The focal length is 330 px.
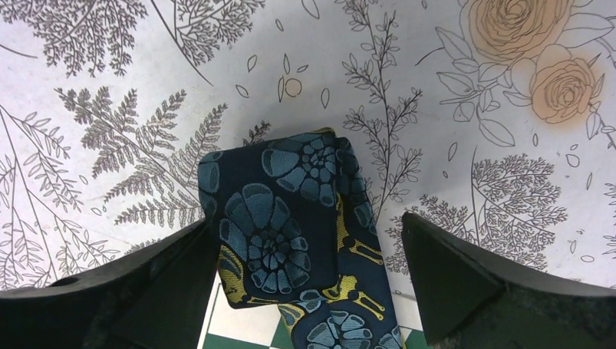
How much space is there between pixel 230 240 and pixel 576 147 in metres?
0.16

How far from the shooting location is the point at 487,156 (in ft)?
0.49

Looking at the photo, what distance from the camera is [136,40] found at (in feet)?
0.44

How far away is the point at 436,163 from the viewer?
0.15m

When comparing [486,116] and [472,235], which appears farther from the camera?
[472,235]

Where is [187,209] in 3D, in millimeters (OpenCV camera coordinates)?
(-58, 17, 161)

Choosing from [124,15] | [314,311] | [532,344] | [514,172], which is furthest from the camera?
[314,311]

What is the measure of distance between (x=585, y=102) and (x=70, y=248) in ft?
0.83

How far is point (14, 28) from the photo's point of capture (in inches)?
5.22

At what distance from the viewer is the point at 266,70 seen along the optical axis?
0.14 m

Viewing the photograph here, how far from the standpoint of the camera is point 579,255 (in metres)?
0.17

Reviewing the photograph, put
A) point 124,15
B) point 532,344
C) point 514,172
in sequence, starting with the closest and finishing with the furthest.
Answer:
point 532,344 → point 124,15 → point 514,172

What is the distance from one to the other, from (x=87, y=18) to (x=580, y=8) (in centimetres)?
19.3

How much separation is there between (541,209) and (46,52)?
23.2cm

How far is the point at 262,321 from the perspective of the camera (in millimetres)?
185

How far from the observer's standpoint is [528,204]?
0.16 meters

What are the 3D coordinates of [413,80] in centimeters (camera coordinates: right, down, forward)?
(4.4, -3.9, 13.8)

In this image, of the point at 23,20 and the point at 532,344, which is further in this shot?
the point at 23,20

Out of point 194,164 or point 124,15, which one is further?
point 194,164

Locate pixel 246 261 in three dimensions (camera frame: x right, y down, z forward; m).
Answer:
(-0.021, 0.030, 0.115)

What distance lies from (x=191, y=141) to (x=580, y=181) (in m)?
0.18

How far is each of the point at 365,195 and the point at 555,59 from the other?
3.80 inches

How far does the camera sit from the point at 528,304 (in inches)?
2.37
